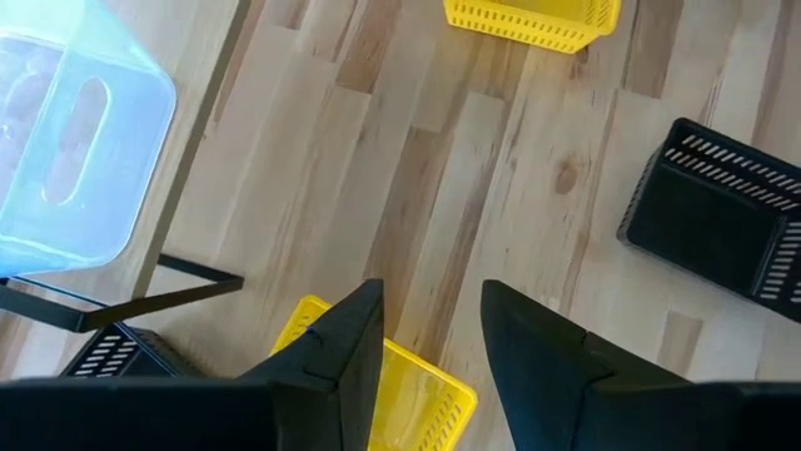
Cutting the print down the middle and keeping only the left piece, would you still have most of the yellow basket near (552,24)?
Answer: no
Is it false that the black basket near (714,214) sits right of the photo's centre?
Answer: no
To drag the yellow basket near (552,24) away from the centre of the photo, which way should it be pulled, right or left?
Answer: right
